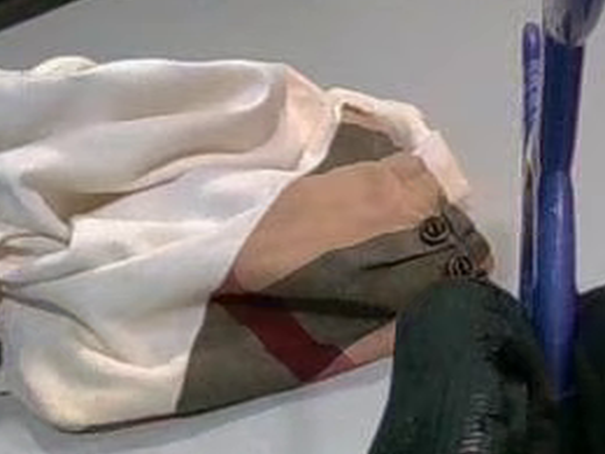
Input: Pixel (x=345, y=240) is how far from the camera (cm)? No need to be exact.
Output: Looks like 33 cm.
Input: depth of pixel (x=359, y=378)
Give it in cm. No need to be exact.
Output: Looks like 33 cm.
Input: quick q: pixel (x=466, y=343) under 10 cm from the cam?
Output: yes
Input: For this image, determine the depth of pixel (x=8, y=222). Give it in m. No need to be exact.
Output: The depth is 0.36 m.
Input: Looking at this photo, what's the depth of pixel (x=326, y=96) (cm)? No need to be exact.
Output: It's 44 cm away.
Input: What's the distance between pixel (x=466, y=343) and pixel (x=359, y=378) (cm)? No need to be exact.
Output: Straight line: 26 cm.
